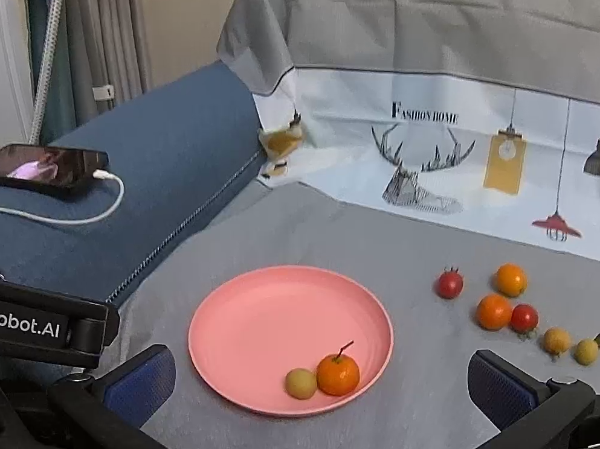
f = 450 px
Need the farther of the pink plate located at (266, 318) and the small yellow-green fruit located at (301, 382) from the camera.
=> pink plate
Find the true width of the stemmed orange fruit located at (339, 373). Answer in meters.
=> 0.040
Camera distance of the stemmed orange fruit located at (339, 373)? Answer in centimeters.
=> 38.7
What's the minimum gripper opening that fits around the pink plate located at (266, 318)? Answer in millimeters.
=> 200
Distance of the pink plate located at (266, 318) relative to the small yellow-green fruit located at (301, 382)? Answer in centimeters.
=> 10.5
